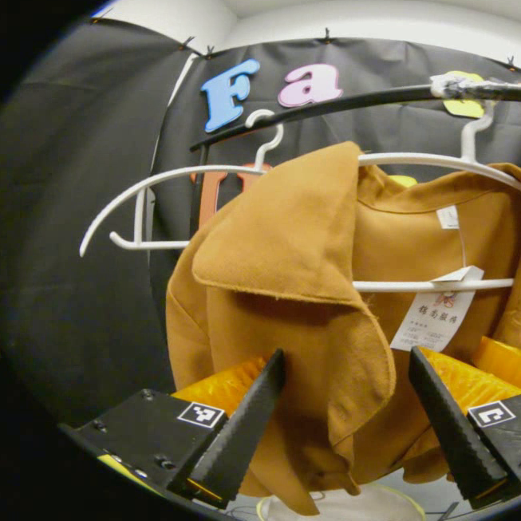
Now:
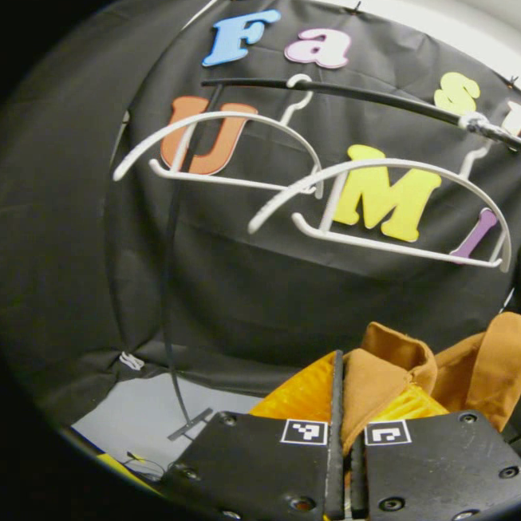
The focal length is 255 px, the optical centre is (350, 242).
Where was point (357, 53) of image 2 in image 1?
[348, 80]
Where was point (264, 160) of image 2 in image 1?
hidden
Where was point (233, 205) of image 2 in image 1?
hidden
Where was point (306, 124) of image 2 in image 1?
hidden
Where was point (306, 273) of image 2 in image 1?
hidden
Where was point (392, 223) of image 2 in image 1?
hidden
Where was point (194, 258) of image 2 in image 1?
hidden
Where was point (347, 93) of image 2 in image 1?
[307, 112]
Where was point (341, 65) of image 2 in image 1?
[338, 97]
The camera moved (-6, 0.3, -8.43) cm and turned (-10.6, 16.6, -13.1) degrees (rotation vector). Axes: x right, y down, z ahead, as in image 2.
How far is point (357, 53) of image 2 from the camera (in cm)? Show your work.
In image 1: (348, 80)
Lens distortion: too large to triangulate
Estimated depth ~ 66.4 cm
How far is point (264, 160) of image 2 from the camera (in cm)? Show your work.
In image 1: hidden, so can't triangulate
Estimated depth ~ 72.5 cm
